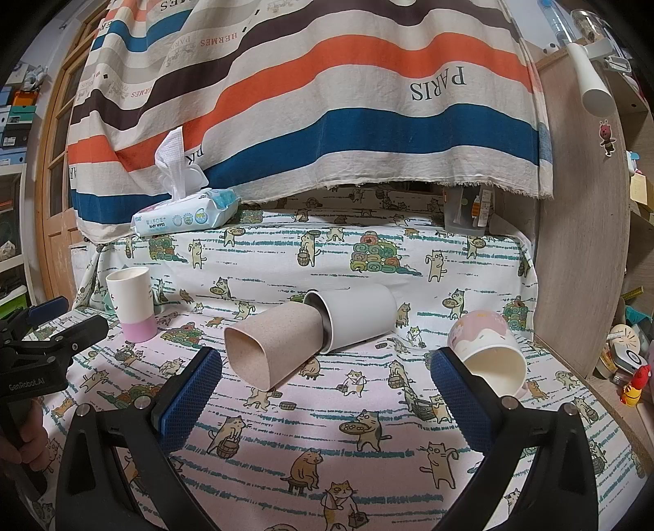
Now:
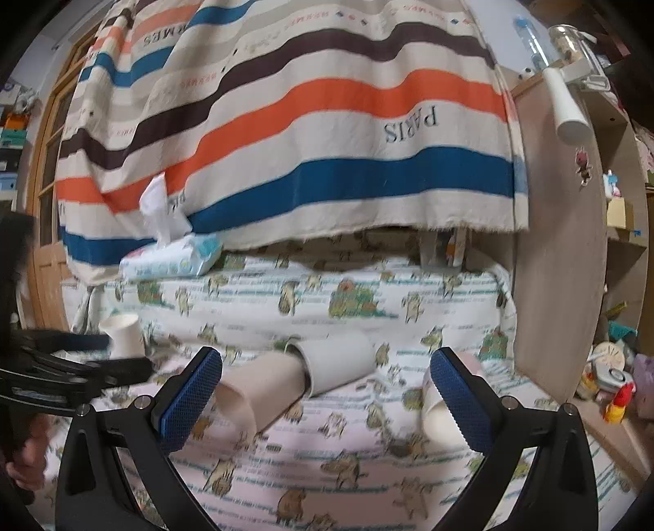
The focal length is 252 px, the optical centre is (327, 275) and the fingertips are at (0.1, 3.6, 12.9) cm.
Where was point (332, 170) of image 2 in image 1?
[359, 119]
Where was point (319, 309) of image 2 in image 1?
[341, 260]
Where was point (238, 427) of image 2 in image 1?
[249, 383]
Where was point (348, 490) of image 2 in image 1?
[370, 454]
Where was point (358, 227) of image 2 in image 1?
[383, 178]
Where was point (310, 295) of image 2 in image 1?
[332, 246]
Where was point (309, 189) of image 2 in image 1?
[334, 139]
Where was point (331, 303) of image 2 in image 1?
[353, 255]
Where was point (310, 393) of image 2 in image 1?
[328, 348]
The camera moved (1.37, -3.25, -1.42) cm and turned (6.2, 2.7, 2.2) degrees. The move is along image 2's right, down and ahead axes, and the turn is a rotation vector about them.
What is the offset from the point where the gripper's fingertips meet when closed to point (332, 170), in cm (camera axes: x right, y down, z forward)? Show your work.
Match in image 1: (359, 119)
Lens distortion: too large to triangulate
Depth by eye ≈ 32.8 cm
Right of the camera ≈ 0.8 cm
Down from the camera ≈ -14.6 cm
From the fingertips = (right, down, depth) - fingertips = (0.8, -14.6, 32.8) - (0.1, 3.6, 12.9) = (0.7, -18.2, 19.9) cm
Would closing now pinch that exact spot? no
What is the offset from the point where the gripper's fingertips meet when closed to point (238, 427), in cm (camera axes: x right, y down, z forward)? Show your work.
Match in image 1: (249, 383)
Lens distortion: too large to triangulate
Depth by eye ≈ 24.7 cm
Right of the camera ≈ -10.6 cm
Down from the camera ≈ 18.3 cm
From the fingertips = (right, down, depth) - fingertips = (-10.6, 18.3, 24.7) - (0.1, 3.6, 12.9) = (-10.7, 14.7, 11.8) cm
Would closing now pinch that exact spot? no
